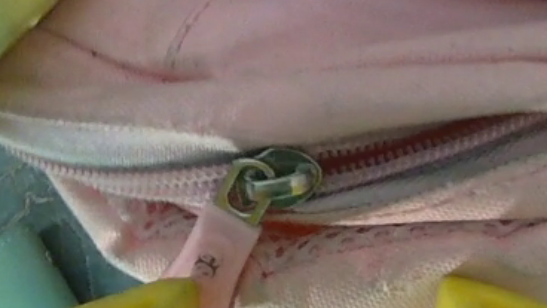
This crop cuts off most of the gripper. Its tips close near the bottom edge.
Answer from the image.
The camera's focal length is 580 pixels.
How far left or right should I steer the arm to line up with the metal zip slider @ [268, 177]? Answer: left by 0.8 centimeters
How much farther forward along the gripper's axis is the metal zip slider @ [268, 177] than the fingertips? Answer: about 1.0 centimeters
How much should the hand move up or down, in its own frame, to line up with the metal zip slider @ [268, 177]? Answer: up by 1.7 centimeters
